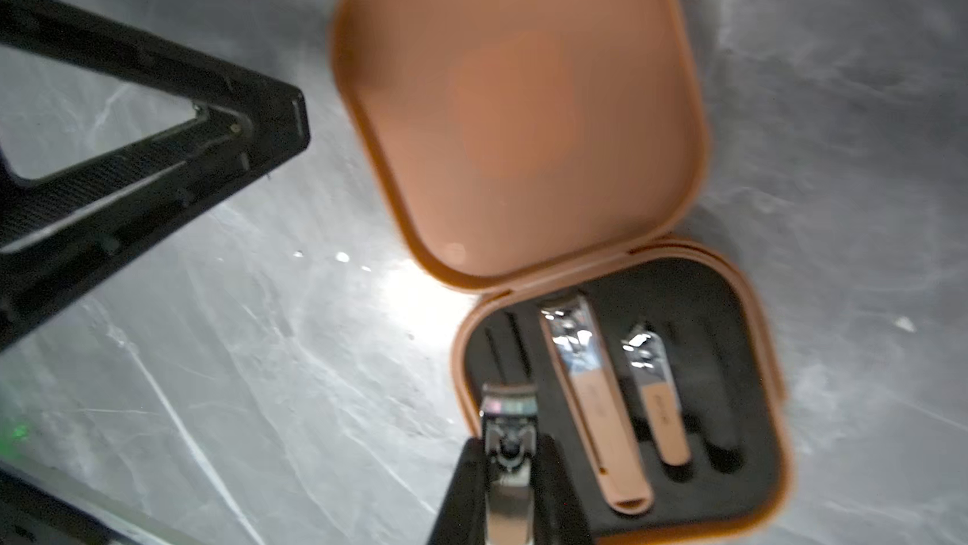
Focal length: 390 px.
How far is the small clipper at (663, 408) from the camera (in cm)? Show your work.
Real span ≈ 5.4 cm
Edge pixels: (636, 325), (682, 464)
Apparent span = √((682 − 636)² + (464 − 325)²) = 146 px
Distance = focal length × real span ÷ apparent span = 390 × 5.4 ÷ 146 = 14.4 cm
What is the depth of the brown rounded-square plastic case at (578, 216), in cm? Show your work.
Real span ≈ 10.0 cm
Edge pixels: (417, 260), (700, 183)
Apparent span = √((700 − 417)² + (260 − 183)²) = 293 px
Distance = focal length × real span ÷ apparent span = 390 × 10.0 ÷ 293 = 13.3 cm
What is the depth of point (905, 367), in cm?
13.7
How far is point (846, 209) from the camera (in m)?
0.131
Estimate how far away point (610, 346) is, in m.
0.139
